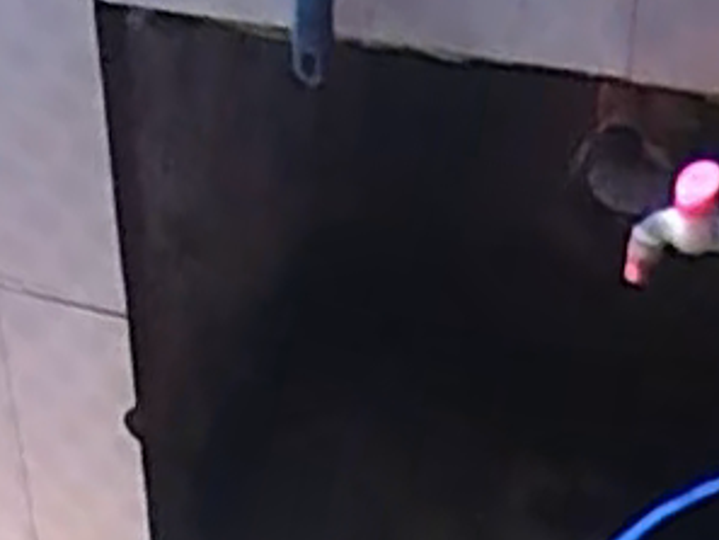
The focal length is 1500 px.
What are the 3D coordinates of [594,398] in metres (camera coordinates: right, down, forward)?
(0.246, 0.135, 1.606)

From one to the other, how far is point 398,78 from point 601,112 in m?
0.158

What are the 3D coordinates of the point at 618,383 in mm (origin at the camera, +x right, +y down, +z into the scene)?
(265, 117, 1571)

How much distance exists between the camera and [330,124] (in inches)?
51.39

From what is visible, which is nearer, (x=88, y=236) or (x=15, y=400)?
(x=88, y=236)

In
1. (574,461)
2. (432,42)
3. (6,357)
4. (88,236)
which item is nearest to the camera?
(432,42)

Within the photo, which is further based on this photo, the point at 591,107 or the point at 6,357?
the point at 6,357

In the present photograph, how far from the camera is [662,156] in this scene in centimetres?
112.7

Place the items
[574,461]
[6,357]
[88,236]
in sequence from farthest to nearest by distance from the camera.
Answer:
[574,461], [6,357], [88,236]

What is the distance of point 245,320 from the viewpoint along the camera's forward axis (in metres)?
1.540

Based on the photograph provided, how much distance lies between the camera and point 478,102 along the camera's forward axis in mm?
1167

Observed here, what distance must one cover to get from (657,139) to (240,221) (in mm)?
499

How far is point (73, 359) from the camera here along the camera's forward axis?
4.418 ft

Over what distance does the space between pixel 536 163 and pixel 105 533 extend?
561 millimetres

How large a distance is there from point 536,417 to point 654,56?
0.730 m

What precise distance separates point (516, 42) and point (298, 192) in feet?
1.373

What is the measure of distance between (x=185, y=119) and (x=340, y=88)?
230 mm

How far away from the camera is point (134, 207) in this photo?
142.8 centimetres

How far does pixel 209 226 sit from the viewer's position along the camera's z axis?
4.814ft

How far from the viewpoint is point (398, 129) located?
4.109ft

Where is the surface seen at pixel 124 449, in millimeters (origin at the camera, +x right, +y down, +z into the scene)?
(-219, 167, 1390)

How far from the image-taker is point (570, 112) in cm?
110.7
